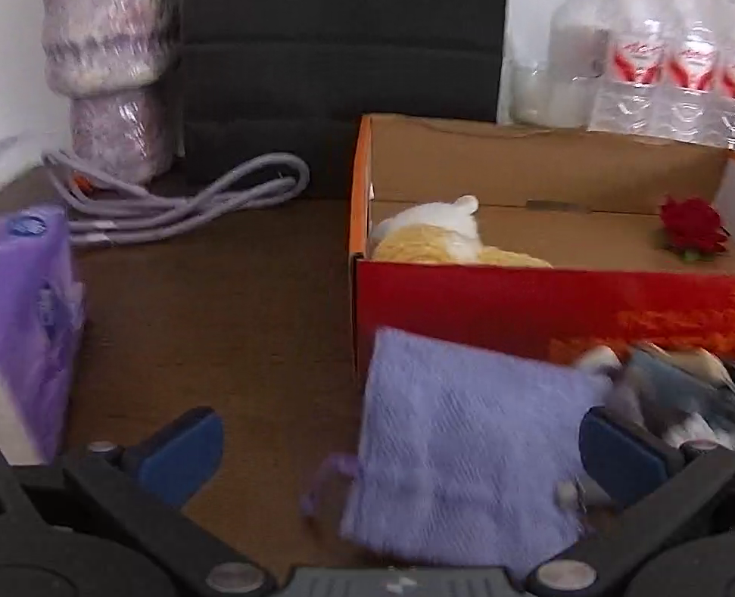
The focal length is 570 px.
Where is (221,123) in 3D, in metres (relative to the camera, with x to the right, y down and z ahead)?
(-0.118, -0.138, 0.427)

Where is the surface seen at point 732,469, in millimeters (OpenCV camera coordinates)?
(62, 30, 80)

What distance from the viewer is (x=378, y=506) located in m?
0.177

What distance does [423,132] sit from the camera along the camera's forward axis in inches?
16.05

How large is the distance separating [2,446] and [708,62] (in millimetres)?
605

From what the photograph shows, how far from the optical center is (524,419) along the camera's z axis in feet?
0.645

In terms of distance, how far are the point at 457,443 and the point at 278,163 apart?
295mm

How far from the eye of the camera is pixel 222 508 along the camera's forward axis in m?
0.204

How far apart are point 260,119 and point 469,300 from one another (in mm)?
275

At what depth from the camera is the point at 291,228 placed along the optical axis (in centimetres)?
40.2

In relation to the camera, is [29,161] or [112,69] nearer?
[112,69]

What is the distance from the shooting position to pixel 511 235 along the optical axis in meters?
0.396

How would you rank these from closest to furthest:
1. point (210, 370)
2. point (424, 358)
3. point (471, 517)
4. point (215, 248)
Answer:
point (471, 517), point (424, 358), point (210, 370), point (215, 248)

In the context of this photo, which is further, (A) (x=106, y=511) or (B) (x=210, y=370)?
(B) (x=210, y=370)

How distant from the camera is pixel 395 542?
0.563 ft

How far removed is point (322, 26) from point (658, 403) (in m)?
0.345

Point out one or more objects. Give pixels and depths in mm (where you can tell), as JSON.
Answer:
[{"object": "yellow-white plush", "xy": [443, 236], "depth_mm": 272}, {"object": "striped black-and-white soft toy", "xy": [708, 402], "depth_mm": 194}, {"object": "red cardboard box", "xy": [595, 308], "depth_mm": 229}, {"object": "lilac cloth", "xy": [466, 448], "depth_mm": 188}, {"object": "red rose", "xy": [693, 225], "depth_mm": 377}, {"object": "grey cable", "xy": [196, 203]}]

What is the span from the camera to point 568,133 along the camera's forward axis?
40.6 centimetres
